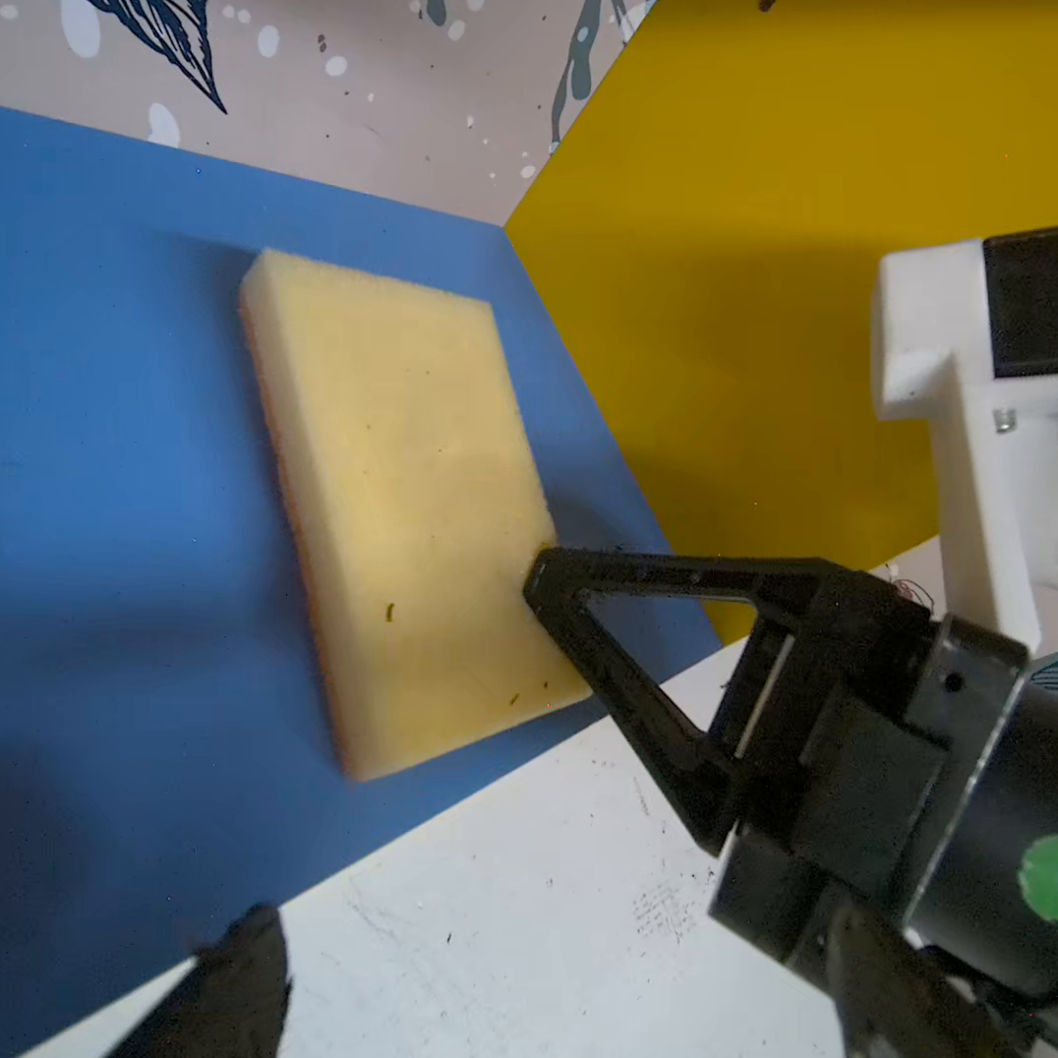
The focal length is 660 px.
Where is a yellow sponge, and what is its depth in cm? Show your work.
Location: (405, 458)
Opposite edges: (365, 273), (468, 743)
Size in pixels = √((468 − 365)² + (743 − 273)²) = 481 px
Actual size ≈ 11.4 cm
Distance from the camera = focal length × actual size ÷ size in pixels = 660 × 11.4 ÷ 481 = 15.6 cm
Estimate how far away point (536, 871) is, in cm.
33.1
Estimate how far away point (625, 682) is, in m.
0.168
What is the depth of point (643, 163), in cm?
25.0
